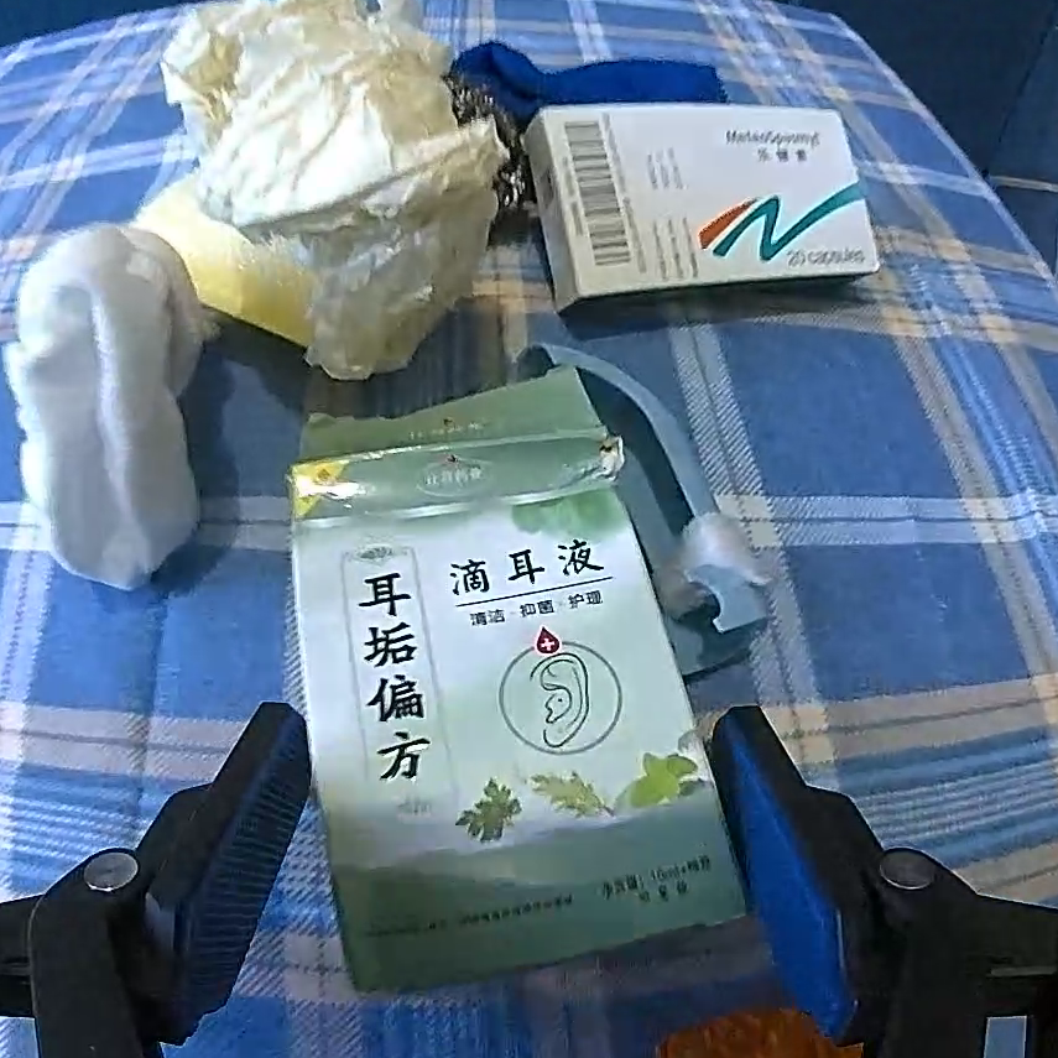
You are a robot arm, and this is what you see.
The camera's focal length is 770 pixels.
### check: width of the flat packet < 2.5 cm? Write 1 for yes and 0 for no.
0

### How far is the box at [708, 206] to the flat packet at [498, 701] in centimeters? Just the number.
13.4

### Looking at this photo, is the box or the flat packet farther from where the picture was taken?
box

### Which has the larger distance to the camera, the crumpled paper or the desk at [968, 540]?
desk

